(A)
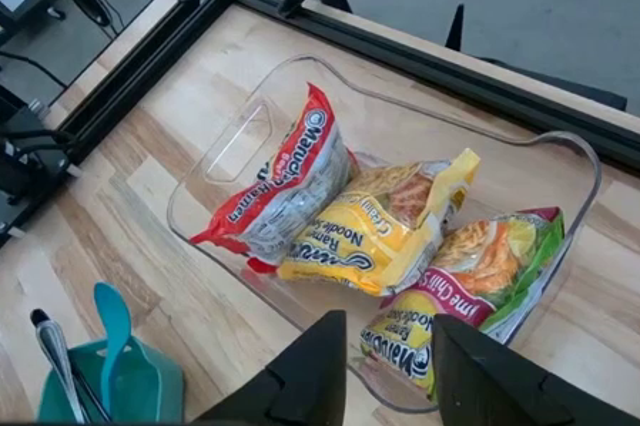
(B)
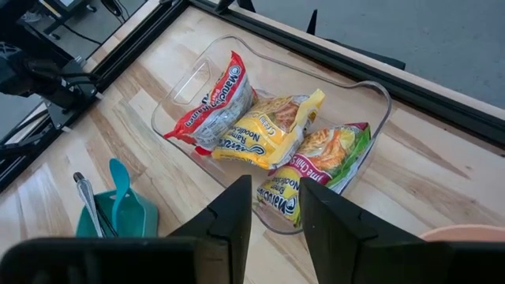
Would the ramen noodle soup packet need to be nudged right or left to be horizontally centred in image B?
Left
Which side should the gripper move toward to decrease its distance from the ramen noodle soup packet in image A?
Right
